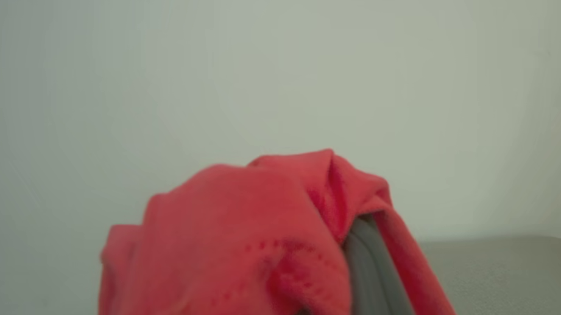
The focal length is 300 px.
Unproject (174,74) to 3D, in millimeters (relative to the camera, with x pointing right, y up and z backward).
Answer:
(-158, 126, -484)

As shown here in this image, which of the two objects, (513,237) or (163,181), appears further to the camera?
(513,237)

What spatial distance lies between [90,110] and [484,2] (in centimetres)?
65.7

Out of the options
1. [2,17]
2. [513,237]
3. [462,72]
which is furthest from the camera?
[513,237]

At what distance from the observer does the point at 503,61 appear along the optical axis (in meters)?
0.52

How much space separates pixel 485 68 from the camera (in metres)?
0.52

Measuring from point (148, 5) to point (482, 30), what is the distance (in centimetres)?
53.3

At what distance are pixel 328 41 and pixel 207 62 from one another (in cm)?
19.0

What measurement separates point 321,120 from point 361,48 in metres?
0.14

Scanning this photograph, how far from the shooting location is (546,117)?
572mm

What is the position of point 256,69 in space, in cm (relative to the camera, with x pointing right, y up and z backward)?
(-3.5, 14.0, -48.9)

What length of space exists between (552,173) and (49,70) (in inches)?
39.46

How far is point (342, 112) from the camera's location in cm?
53.0

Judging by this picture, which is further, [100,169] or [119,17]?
[100,169]

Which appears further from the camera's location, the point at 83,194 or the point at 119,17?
the point at 83,194

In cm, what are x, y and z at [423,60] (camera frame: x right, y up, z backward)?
(24.7, 16.9, -50.3)

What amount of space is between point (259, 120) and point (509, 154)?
540 millimetres

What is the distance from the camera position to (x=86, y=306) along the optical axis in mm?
653

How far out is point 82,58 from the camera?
465mm

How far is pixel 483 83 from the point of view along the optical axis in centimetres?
53.1

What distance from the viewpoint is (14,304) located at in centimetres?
63.1

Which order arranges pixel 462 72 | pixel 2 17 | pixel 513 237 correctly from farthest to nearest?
pixel 513 237, pixel 462 72, pixel 2 17

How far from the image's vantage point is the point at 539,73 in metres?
0.53
